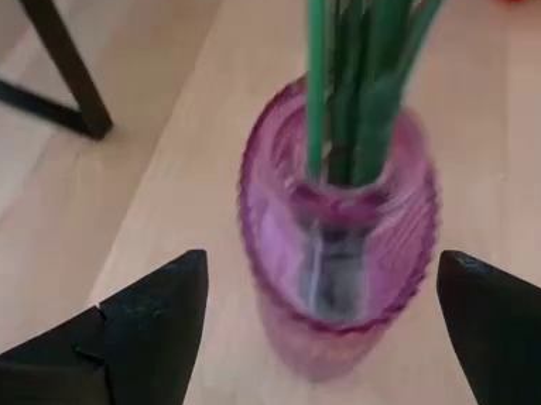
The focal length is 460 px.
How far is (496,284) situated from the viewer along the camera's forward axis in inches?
3.23

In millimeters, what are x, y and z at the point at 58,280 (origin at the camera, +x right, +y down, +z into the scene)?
(-77, 28, 166)

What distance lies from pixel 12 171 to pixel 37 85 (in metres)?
0.049

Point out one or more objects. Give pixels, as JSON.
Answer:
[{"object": "ribbed pink glass vase", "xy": [336, 240]}]

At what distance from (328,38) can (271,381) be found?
10.9cm

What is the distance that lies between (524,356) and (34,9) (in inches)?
6.00

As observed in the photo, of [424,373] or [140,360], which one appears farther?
[424,373]

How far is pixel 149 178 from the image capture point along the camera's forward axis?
0.186 m

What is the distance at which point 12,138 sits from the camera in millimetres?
198

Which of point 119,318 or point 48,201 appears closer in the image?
point 119,318

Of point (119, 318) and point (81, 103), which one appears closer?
point (119, 318)

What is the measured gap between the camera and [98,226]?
0.176 meters

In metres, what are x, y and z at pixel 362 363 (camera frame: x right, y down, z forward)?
(0.030, 0.052, 0.149)

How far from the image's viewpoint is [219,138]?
195 millimetres

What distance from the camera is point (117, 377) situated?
6.2cm

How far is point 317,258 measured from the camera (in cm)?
9.9

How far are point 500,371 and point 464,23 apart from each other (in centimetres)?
19.4

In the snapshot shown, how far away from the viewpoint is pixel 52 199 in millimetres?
182
